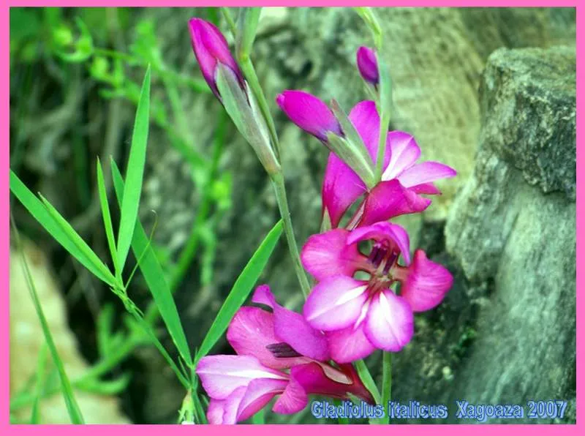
1. how wide is the pink flower at (x=271, y=364), more than 2 centimetres? (Y/N)
Y.
2. How far is the pink flower at (x=271, y=364) away from the narrow blade-like leaf at (x=155, y=276)? Reply in plain English.
Best guess: 6.5 centimetres.
3. Is the width of the narrow blade-like leaf at (x=155, y=276) above 2 centimetres? (Y/N)
N.
4. How much length does the narrow blade-like leaf at (x=155, y=276) have? Reply in plain English.
Approximately 8.5 centimetres.
